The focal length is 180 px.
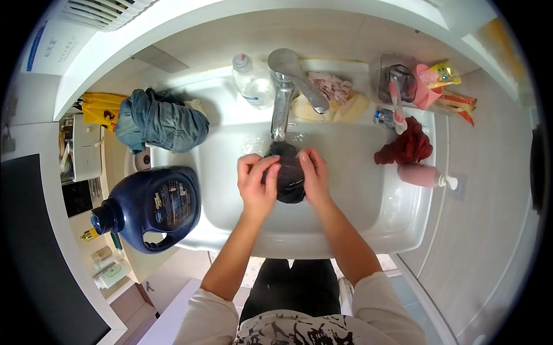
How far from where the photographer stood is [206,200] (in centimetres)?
47.8

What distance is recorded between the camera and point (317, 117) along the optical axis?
36.6 cm

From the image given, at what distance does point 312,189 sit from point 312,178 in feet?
0.081

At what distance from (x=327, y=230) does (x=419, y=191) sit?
287 mm

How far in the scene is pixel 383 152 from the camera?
1.240ft

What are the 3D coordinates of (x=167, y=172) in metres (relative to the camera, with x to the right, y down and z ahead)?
(-0.241, 0.008, 0.362)

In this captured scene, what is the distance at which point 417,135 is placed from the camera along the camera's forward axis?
29.7 centimetres

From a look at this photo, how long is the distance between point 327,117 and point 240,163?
0.210m

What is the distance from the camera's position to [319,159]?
36.3 cm

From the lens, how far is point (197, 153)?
459mm

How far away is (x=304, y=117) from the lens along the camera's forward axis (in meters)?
0.368

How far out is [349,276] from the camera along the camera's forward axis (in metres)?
0.345

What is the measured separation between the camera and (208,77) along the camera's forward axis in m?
0.366

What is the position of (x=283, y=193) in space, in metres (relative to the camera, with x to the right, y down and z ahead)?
(0.029, 0.058, 0.419)

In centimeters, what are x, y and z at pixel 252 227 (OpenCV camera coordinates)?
(-4.0, 12.0, 35.0)

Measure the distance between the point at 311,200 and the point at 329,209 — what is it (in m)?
0.045
